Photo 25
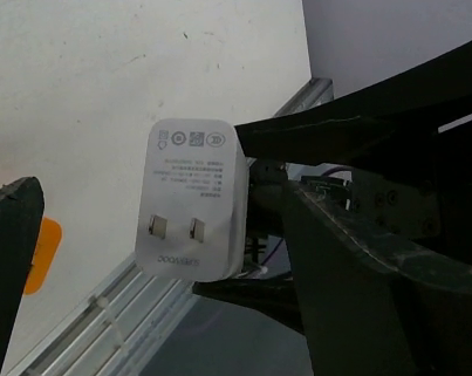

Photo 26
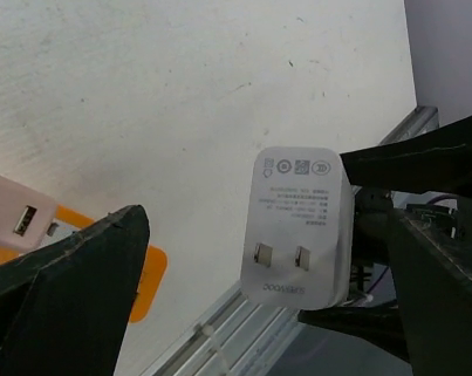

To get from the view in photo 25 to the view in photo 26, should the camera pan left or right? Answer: Left
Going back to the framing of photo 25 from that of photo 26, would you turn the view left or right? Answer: Right
